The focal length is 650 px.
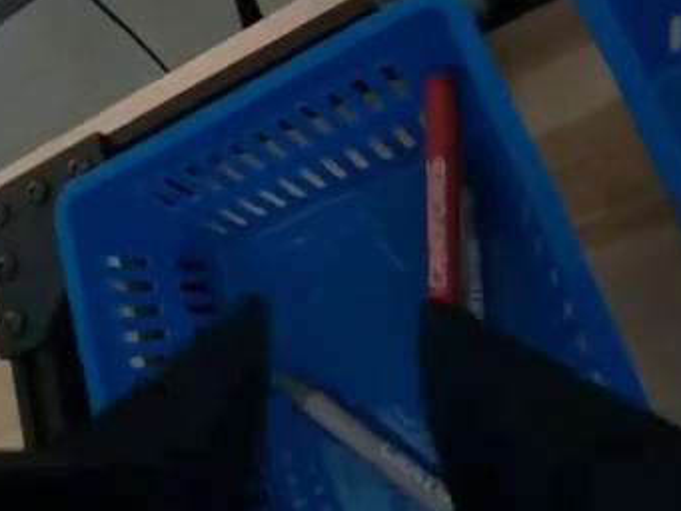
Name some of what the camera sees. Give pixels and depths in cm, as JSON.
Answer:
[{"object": "red crayon", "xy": [436, 216], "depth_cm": 14.2}, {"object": "pale stick", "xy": [342, 432], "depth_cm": 17.8}]

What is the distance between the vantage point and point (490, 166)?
0.486 feet

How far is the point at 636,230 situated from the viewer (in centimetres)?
16.3

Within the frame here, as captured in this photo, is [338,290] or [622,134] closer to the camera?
[622,134]

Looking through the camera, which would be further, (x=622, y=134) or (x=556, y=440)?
(x=622, y=134)

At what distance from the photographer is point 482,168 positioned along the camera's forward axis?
156 millimetres

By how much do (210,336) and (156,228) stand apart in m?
0.099

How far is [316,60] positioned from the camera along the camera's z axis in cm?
13.9

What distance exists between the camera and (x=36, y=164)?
218 millimetres

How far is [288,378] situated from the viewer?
0.188 m

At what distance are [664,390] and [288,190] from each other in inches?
4.16

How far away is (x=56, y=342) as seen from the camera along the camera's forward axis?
0.677ft

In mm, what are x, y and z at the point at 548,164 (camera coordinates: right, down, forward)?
(54, -24, 172)

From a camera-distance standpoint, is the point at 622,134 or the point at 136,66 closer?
the point at 622,134

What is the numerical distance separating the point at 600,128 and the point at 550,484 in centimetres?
12.4

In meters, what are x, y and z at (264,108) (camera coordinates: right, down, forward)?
(-0.018, -0.034, 0.148)

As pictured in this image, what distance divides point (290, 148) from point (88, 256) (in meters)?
0.059

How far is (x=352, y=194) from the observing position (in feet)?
0.619
